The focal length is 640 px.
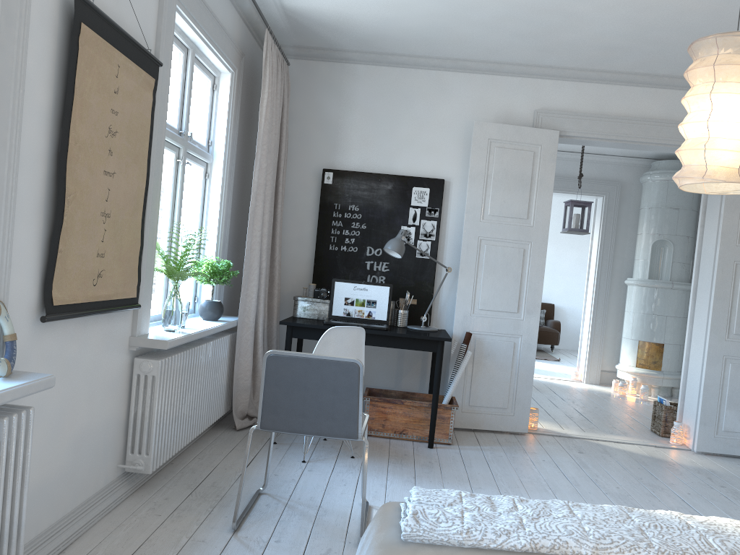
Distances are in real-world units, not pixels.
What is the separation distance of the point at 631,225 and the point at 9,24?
740 centimetres

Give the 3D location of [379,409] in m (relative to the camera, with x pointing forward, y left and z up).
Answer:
(4.47, -0.06, -0.84)

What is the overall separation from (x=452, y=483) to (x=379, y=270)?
1879 millimetres

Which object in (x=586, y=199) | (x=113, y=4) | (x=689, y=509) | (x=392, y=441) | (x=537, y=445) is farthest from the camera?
(x=586, y=199)

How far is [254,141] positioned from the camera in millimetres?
4944

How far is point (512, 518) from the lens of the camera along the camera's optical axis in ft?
5.13

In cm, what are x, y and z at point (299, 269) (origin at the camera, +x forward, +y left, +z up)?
(508, 56, 15)

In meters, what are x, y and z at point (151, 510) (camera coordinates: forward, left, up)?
(2.87, 0.98, -0.99)

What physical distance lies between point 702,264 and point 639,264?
253cm

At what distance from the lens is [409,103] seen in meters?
4.99

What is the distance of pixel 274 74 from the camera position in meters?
4.38

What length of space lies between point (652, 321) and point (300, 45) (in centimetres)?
501

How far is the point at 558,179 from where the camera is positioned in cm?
788

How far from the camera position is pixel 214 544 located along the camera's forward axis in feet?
8.52

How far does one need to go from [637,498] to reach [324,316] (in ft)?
7.73

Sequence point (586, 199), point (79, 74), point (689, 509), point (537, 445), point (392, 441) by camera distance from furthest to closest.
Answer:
point (586, 199), point (537, 445), point (392, 441), point (689, 509), point (79, 74)

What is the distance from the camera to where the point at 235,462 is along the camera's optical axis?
12.0 ft

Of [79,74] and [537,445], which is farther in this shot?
[537,445]

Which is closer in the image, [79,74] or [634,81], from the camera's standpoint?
[79,74]

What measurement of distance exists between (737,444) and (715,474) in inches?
26.3

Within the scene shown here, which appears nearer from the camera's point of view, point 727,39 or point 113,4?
point 727,39

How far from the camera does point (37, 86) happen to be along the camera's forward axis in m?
2.08

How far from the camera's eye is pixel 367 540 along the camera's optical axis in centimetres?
164
